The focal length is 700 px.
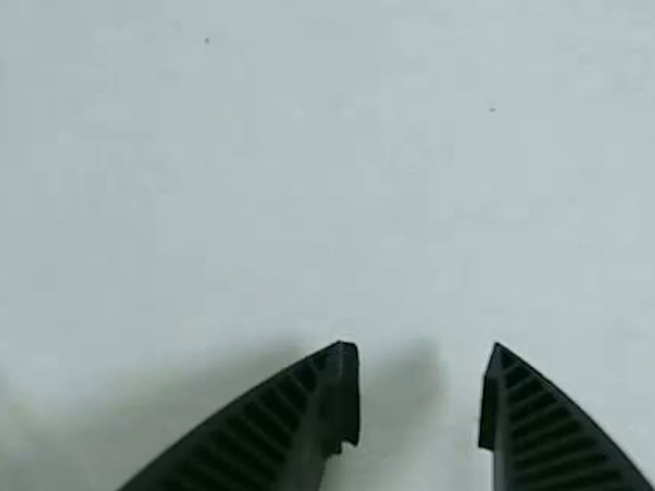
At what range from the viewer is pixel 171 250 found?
12.9 centimetres

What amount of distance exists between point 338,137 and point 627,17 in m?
0.064

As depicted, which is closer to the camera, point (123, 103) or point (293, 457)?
point (293, 457)

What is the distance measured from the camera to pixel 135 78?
0.128 metres

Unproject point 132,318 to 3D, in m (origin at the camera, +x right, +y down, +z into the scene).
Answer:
(-0.035, 0.013, 0.128)

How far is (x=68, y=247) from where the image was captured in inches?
4.98

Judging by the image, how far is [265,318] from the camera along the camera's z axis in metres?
0.131

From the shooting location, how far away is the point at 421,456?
13.4cm

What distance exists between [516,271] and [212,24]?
0.074m

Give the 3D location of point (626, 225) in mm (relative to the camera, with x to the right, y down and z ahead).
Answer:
(61, -4, 139)

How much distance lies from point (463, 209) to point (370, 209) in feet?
0.060

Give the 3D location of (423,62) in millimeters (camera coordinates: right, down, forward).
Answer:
(18, -35, 135)

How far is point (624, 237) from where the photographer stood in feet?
0.458

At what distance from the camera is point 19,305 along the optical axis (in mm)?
126

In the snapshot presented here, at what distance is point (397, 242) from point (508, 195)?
0.080 feet

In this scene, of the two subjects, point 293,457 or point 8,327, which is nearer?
point 293,457

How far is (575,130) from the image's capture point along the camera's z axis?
0.138 m

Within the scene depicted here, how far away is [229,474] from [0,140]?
72 millimetres

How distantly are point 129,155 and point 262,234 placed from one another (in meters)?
0.027

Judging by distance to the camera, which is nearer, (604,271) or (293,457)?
(293,457)

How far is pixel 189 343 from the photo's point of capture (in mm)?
129
